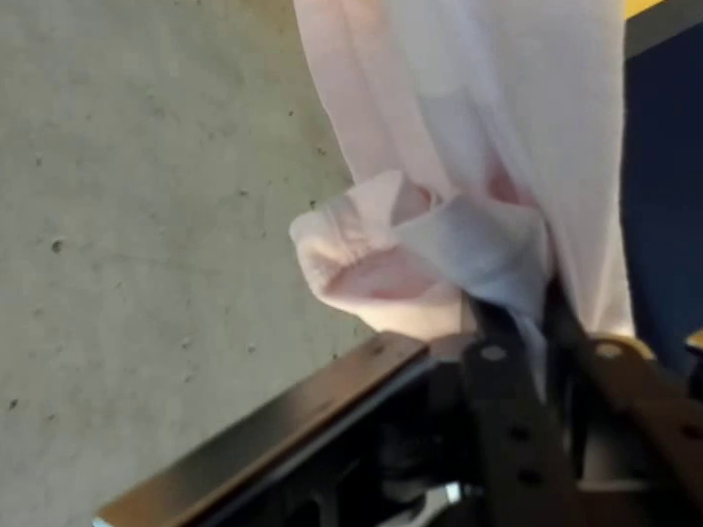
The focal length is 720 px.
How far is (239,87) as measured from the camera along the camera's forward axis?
0.625 metres

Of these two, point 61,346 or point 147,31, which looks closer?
point 61,346

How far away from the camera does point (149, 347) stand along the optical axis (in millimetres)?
440

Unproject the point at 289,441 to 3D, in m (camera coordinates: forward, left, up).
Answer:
(0.104, 0.009, -0.025)

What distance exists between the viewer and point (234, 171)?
57.5 centimetres

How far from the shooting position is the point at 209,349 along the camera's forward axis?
0.481 metres

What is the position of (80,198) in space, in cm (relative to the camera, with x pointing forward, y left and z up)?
(43.9, 16.1, 3.9)

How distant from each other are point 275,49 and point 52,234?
0.356 m

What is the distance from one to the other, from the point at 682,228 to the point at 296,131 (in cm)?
255.8

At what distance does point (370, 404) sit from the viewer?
0.115 m

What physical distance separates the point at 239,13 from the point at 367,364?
611mm

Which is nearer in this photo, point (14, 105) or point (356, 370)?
point (356, 370)

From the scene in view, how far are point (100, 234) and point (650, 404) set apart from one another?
39.0 cm

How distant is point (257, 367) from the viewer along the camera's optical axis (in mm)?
512

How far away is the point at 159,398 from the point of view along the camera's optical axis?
433 millimetres

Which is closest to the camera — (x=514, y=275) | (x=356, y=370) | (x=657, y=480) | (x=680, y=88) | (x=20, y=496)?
(x=657, y=480)

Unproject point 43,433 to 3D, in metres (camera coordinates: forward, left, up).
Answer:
(0.367, 0.151, -0.084)

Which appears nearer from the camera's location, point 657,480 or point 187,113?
point 657,480

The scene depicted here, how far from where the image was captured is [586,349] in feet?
0.431

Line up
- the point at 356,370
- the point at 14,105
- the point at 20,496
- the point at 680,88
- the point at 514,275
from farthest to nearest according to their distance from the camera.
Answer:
the point at 680,88, the point at 14,105, the point at 20,496, the point at 514,275, the point at 356,370

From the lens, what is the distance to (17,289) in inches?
15.09

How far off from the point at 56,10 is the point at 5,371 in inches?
9.90

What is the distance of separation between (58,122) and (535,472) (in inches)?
16.78
